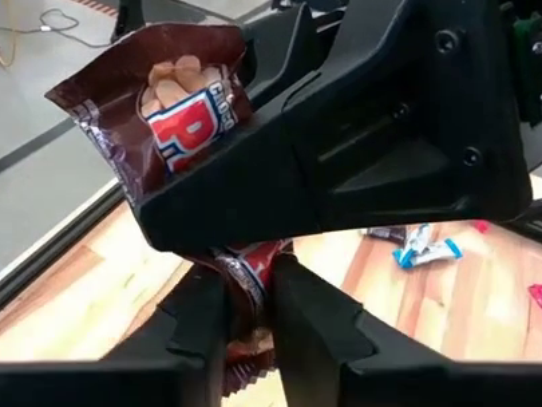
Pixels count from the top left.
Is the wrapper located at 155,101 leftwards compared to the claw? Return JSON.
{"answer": true}

